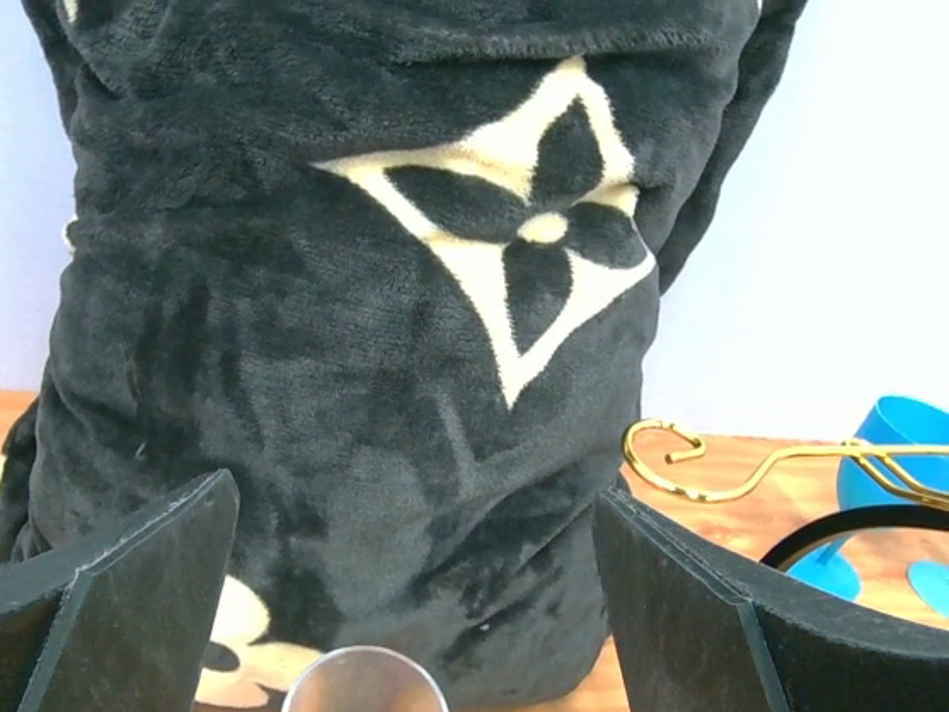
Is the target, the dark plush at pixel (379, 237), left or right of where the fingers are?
It's left for the dark plush at pixel (379, 237).
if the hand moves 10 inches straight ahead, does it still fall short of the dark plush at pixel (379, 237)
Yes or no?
No.
